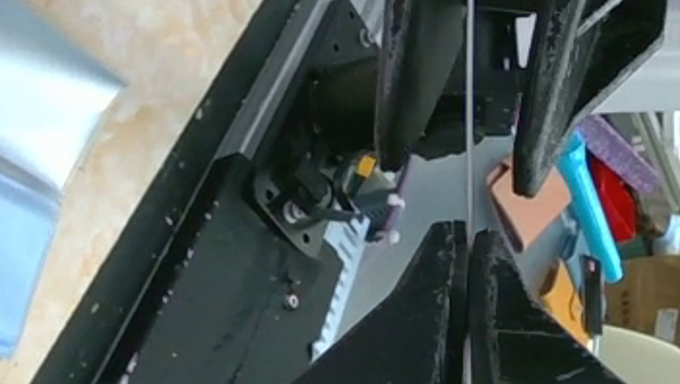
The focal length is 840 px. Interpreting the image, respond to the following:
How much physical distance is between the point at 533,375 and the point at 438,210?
0.623m

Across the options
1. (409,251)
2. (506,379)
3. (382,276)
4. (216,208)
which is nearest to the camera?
(506,379)

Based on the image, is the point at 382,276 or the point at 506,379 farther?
the point at 382,276

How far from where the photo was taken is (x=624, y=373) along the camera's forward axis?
1533mm

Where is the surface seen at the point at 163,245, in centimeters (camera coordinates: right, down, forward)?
(-8.9, 2.7, 45.3)

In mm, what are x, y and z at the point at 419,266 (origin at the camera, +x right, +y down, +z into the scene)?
(12, 11, 121)

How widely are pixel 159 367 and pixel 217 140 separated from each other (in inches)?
5.35

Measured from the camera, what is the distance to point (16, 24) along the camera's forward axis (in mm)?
373

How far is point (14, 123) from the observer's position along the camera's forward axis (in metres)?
0.371

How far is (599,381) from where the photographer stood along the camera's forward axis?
80mm

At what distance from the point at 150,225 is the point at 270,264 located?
0.274 feet

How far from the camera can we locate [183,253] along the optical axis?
1.491 ft

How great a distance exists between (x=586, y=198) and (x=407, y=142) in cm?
78.5

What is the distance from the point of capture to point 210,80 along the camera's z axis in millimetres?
493

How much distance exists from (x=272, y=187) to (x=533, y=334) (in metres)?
0.417

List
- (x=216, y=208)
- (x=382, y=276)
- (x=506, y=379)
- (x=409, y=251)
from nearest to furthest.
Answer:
(x=506, y=379)
(x=216, y=208)
(x=382, y=276)
(x=409, y=251)

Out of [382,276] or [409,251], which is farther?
[409,251]

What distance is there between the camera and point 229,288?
0.473 meters

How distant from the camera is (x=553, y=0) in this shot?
16.9cm

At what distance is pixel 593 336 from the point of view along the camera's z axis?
91.2cm

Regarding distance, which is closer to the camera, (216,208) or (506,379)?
(506,379)

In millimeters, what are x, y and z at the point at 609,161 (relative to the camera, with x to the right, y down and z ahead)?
(335, -37, 1006)

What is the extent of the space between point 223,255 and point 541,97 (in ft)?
1.073
